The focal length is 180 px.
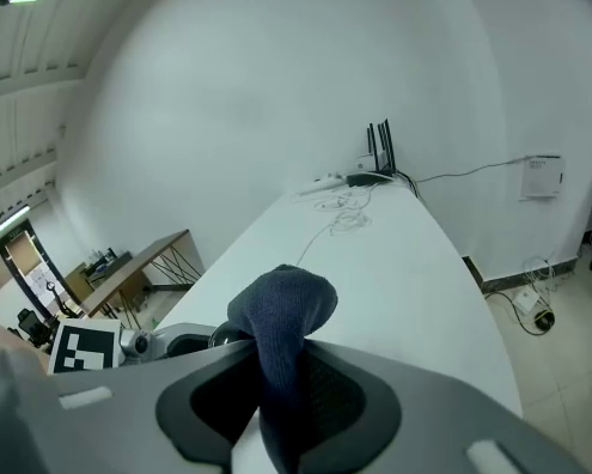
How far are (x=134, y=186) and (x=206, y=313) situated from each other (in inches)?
69.89

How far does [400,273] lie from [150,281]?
301.2 centimetres

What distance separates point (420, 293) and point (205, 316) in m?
0.39

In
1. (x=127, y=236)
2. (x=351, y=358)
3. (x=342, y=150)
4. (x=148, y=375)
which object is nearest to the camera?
(x=148, y=375)

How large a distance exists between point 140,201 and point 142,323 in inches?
57.88

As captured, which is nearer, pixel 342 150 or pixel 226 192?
pixel 342 150

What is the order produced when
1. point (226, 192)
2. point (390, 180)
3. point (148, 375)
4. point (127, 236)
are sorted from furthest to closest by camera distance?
point (127, 236)
point (226, 192)
point (390, 180)
point (148, 375)

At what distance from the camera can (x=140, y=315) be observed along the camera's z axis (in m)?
1.79

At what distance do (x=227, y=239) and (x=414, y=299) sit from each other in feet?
4.50

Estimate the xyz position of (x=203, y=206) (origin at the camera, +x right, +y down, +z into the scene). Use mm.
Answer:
(-697, -242, 1280)

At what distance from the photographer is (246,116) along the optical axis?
3.017ft

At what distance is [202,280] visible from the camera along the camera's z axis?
465 millimetres

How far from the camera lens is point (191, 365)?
0.195 feet

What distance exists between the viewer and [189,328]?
0.600ft

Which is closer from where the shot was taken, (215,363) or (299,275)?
(215,363)

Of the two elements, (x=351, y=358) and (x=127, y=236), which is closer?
(x=351, y=358)

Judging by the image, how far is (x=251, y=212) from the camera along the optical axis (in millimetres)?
1222

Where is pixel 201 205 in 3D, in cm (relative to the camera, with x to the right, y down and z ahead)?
(-71.8, -25.2, 127.9)

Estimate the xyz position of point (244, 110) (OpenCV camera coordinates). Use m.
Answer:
(-0.280, -0.722, 0.903)

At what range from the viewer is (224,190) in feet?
3.89

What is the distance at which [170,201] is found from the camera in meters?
1.33

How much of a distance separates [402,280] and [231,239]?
131.5 cm

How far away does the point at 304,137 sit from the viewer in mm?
923
